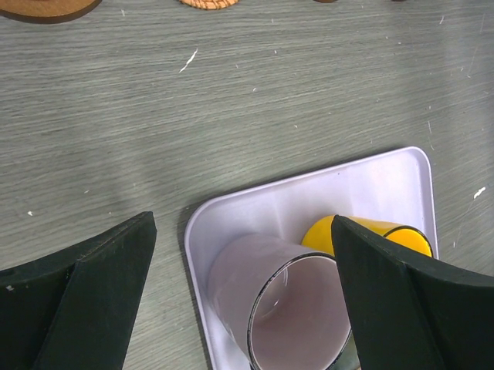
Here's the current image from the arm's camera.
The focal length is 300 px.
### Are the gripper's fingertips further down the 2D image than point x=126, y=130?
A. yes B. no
A

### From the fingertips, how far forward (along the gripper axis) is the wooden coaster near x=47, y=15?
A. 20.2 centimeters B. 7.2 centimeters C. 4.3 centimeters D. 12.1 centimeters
D

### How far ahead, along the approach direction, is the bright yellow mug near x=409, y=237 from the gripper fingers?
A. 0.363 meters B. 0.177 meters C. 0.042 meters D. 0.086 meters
C

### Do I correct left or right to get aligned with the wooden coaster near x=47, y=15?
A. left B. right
A

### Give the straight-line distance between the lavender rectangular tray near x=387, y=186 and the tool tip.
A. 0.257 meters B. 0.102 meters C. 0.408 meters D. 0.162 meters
A

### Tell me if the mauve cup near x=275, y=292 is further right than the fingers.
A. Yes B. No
A

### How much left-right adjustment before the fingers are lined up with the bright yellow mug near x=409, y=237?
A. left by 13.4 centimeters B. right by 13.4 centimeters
B

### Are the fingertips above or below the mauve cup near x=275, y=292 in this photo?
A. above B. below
A

